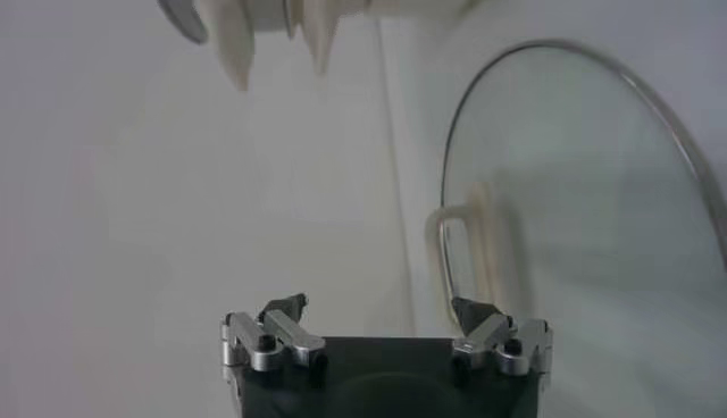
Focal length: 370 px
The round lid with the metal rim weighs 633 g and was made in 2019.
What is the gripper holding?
The gripper isn't holding anything.
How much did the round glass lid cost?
Can't tell from the photo.
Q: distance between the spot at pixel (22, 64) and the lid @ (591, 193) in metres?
That's roughly 0.706 m.
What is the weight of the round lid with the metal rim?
The lid weighs 633 g.
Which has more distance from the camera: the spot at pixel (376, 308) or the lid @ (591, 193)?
I think the spot at pixel (376, 308).
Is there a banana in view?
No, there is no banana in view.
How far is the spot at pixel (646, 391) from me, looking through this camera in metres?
The spot at pixel (646, 391) sits about 0.185 m away.
